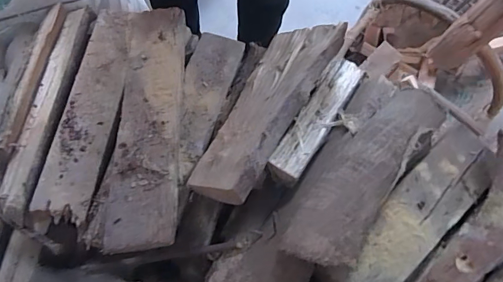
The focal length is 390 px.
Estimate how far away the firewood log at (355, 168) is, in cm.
40.5
